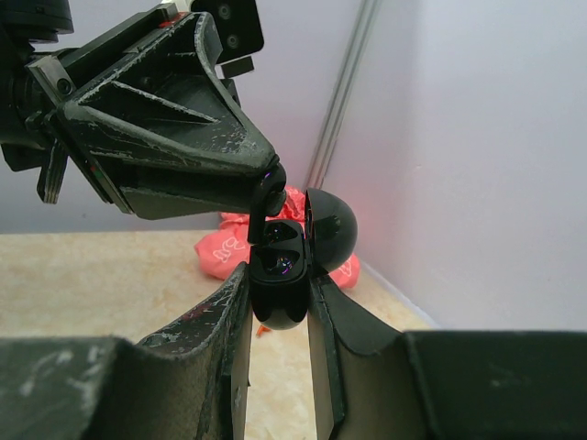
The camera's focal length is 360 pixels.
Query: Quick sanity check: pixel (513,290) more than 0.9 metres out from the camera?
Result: No.
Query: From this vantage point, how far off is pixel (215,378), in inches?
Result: Around 2.5 inches.
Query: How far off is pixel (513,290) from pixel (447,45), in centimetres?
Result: My estimate is 44.5 centimetres.
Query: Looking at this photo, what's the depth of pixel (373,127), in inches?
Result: 31.6 inches or so.
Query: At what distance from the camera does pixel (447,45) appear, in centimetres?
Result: Looks like 65.0 centimetres.
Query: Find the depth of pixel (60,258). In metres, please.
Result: It's about 0.549 metres away.
